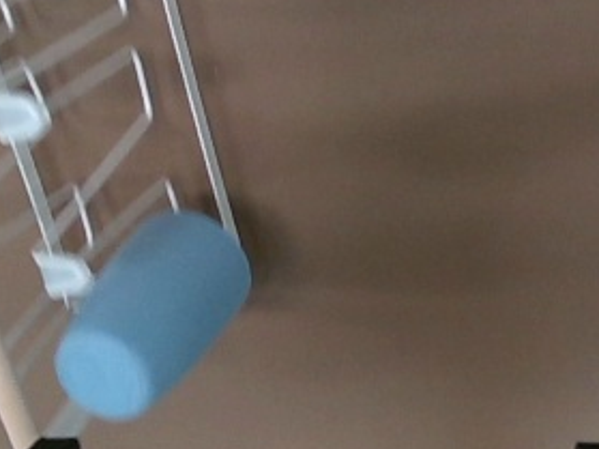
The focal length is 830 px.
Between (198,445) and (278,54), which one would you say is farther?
(198,445)

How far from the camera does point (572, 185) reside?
0.487 metres

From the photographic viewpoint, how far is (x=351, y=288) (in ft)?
1.834

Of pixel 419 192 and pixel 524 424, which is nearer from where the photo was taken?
pixel 419 192

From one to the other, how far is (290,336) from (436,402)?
11.3 cm

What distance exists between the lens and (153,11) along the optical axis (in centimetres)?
49.1

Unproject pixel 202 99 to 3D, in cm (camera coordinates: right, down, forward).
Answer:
(-5.8, -7.7, 51.3)

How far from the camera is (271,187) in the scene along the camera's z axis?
21.02 inches

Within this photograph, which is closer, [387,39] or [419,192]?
[387,39]

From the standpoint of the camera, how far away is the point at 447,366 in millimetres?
573

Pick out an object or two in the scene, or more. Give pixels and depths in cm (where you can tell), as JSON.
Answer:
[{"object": "clear wire rack", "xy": [99, 78]}, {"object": "light-blue cup", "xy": [153, 316], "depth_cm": 44.0}]

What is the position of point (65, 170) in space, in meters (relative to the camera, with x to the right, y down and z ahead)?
(-0.152, -0.037, 0.563)

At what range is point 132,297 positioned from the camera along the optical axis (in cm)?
44.3

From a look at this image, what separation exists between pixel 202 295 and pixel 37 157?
16.8 centimetres

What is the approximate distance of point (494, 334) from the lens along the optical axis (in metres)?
0.552

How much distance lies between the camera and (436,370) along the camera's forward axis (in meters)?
0.578

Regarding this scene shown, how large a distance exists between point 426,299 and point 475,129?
0.414 feet

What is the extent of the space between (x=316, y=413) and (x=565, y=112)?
0.946 ft
